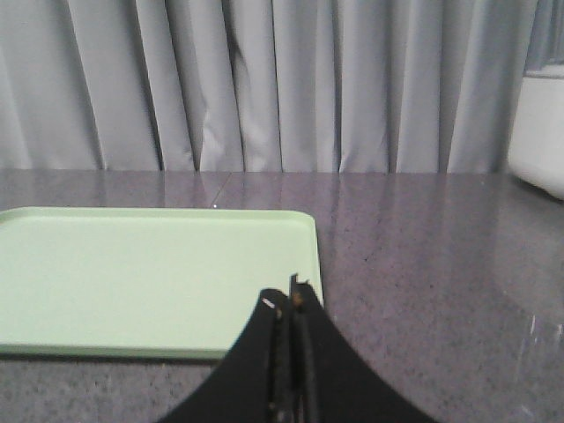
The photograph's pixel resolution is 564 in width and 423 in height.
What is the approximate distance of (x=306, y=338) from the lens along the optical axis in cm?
8.5

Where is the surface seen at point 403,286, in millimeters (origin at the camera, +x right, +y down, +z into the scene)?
(107, 74, 376)

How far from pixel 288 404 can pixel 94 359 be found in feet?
0.856

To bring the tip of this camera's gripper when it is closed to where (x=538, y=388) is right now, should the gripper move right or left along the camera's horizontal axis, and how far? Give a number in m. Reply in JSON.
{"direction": "right", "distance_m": 0.151}

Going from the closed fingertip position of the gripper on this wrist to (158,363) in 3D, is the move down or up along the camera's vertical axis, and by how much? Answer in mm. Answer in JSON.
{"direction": "down", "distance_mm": 73}

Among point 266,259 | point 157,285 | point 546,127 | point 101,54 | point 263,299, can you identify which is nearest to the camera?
point 263,299

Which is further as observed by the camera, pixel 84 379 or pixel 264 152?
pixel 264 152

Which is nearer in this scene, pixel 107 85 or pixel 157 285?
pixel 157 285

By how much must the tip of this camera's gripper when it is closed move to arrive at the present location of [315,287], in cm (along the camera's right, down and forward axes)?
(2.8, 4.1, 24.9)

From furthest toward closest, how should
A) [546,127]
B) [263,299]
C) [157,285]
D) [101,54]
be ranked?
[101,54]
[546,127]
[157,285]
[263,299]

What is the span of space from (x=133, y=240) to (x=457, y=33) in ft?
1.879

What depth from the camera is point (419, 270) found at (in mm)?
405

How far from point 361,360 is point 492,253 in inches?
16.26

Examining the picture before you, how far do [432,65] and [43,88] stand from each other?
64.6 cm

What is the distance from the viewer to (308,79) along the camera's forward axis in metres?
0.709

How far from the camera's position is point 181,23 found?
2.364 ft

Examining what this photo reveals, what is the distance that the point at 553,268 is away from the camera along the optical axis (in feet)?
1.333

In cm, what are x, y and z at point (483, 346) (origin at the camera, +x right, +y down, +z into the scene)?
(13.8, 9.9, 29.7)

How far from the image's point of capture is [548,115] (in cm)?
56.4

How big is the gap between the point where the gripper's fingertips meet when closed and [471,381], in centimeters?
20.3

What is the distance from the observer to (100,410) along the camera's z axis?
247 mm

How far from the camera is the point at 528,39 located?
0.664 meters

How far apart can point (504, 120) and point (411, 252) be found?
0.410 meters

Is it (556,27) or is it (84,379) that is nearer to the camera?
(84,379)

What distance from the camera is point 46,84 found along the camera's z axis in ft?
2.443

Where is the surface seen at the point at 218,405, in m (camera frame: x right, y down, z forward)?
(-0.009, 0.030, 0.065)

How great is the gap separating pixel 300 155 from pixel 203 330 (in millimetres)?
485
